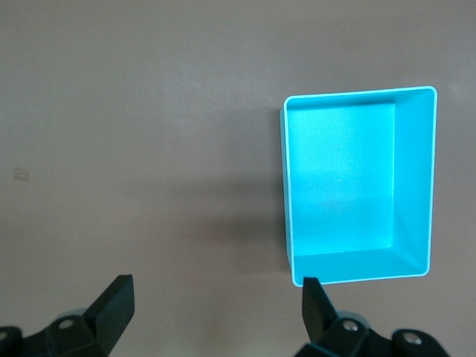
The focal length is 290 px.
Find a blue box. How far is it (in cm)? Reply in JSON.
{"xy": [359, 148], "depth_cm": 55.6}
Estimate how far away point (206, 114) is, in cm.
54.0
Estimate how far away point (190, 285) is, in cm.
59.8
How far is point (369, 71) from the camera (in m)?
0.533
